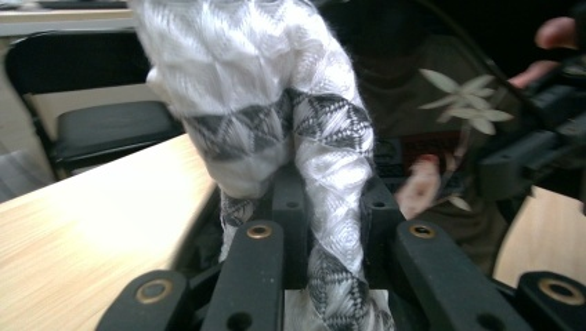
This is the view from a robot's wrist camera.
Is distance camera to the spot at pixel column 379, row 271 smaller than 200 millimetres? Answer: Yes
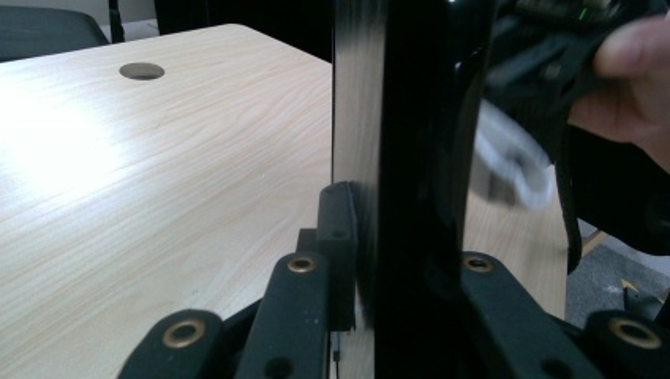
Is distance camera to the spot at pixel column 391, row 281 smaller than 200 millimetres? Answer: Yes
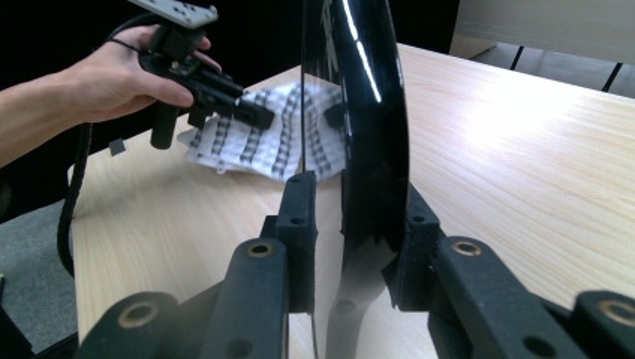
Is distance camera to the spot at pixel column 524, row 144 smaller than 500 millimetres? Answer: Yes
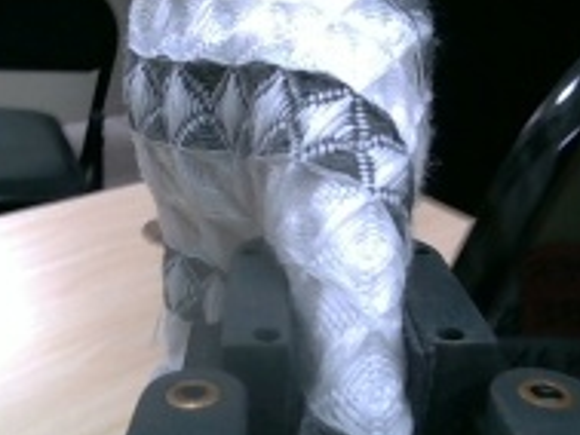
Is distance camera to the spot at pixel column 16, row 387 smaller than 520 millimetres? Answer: Yes
